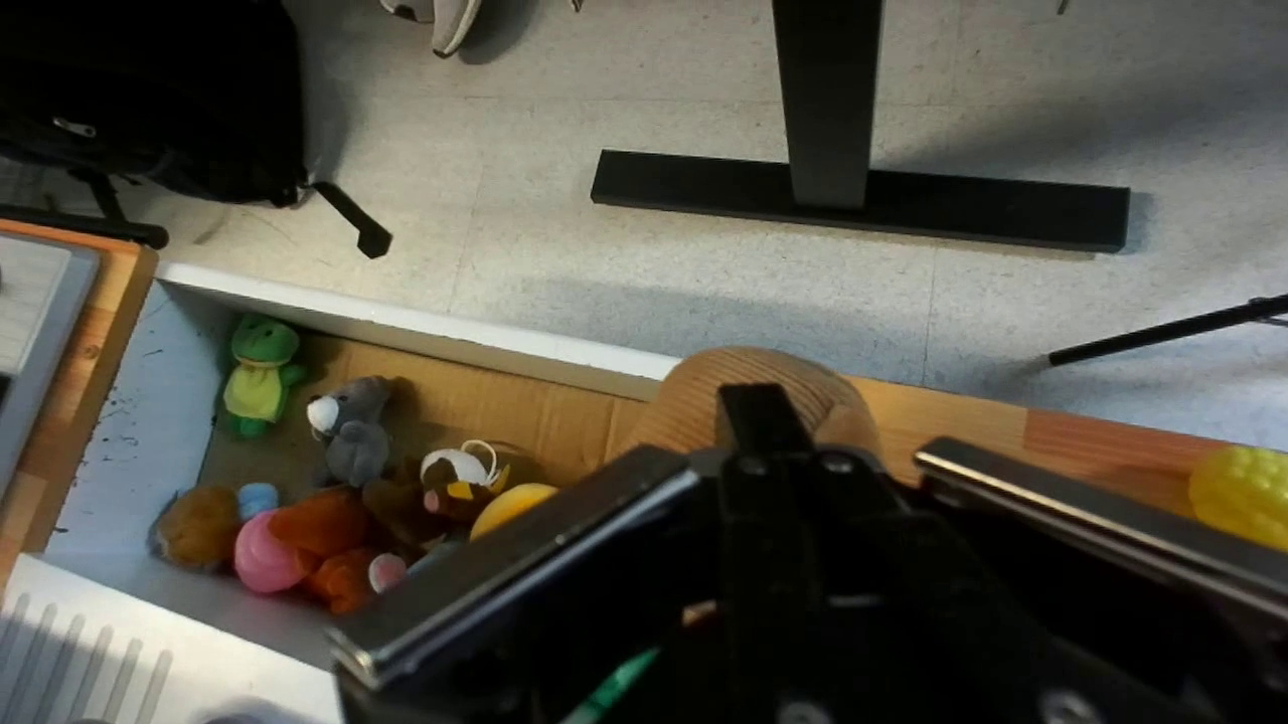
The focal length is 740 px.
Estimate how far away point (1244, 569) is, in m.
0.095
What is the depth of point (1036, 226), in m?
0.845
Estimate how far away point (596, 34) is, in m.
1.066
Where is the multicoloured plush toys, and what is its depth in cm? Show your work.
Pixel: (320, 525)
Edge pixels: (238, 576), (364, 543)
Apparent size = √((364 - 238)² + (576 - 543)²) = 130 px
Physical size ≈ 7.2 cm
Distance = focal length × physical size / apparent size = 740 × 7.2 / 130 = 41.0 cm
